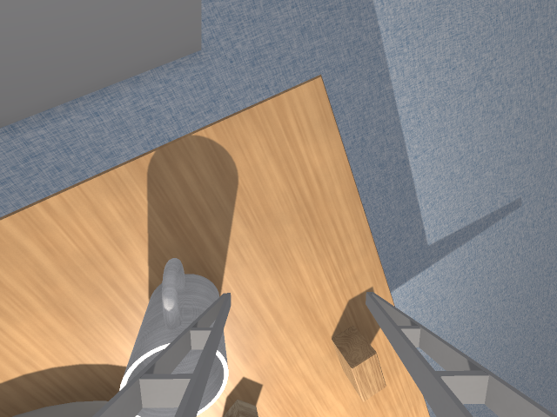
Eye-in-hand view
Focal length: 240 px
1. How far away from the viewer does the block at column 359, row 362 sit (centimeters)?
27.5cm.
2. Work out how far the spot at column 53, row 414 is from the camera's viewpoint. [centimeters]
21.4cm.
3. How far away does the mug at column 162, row 334 sit from the point where this was shot (centimeters)?
16.0cm.
4. How much is the distance from the spot at column 372, row 210 to the mug at column 162, row 334 (centimeters)?
107.2cm.
